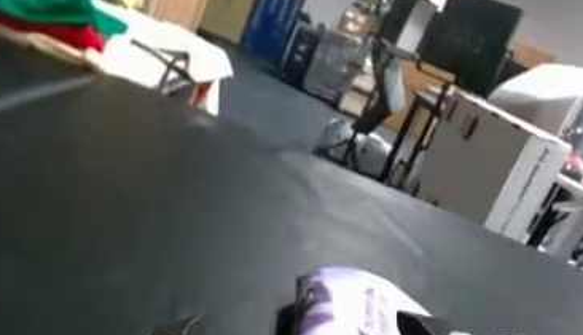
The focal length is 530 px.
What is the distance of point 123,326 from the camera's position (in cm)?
24.8

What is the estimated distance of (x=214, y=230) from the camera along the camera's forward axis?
1.249ft

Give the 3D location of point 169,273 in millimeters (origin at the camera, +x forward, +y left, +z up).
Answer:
(307, 72, -63)

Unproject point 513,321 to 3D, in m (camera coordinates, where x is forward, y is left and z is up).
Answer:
(0.379, -0.163, -0.113)

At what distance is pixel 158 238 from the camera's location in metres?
0.34

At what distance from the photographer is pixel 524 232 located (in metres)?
1.39

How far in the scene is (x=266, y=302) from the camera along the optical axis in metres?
0.31

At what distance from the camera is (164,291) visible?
11.31 inches

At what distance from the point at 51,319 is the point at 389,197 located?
41.9 cm

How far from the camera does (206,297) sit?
11.56 inches

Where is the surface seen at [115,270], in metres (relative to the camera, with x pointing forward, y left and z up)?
(0.292, 0.100, -0.058)

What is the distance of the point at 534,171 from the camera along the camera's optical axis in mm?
1353

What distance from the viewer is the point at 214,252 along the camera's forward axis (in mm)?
348
